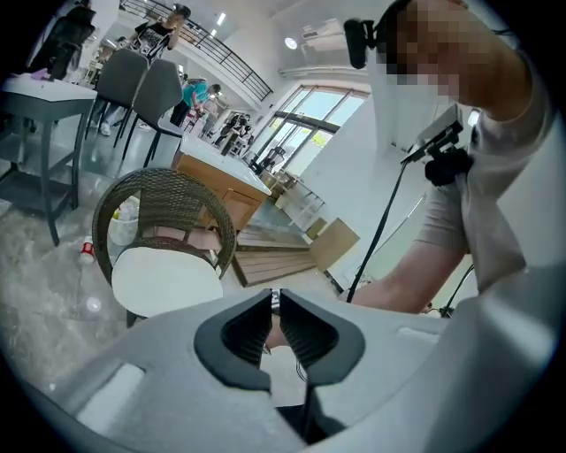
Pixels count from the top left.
The depth of the spot at (281, 205) is 3.01 m.
The cushion seen at (166, 281) has a depth from the camera of 0.36 m.
Along the camera's viewing axis, the spot at (288, 112) is 4.28 m out.
